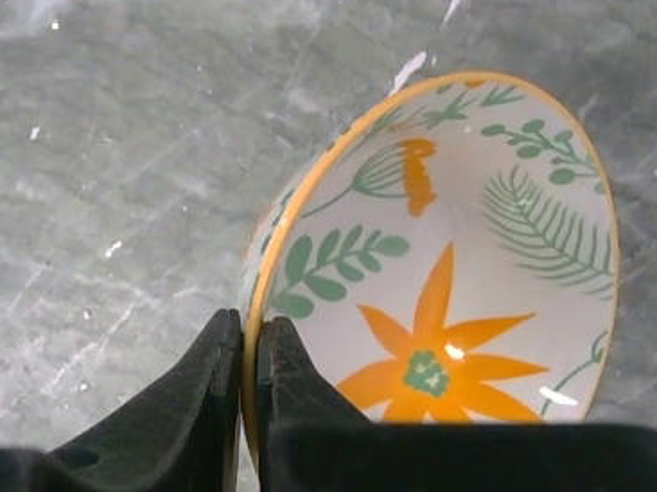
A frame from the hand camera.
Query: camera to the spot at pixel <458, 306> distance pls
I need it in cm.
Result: I'd estimate 20.0 centimeters.
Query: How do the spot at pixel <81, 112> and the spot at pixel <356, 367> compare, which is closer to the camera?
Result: The spot at pixel <356, 367> is in front.
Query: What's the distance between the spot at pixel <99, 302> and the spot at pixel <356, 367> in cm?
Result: My estimate is 9.9 centimeters.
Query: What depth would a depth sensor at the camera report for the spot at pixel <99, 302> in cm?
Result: Close to 23.6 centimeters.
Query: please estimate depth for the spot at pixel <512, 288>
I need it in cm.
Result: Around 20.1 centimeters.
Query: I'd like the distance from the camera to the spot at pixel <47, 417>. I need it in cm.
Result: The spot at pixel <47, 417> sits about 24.0 centimeters away.
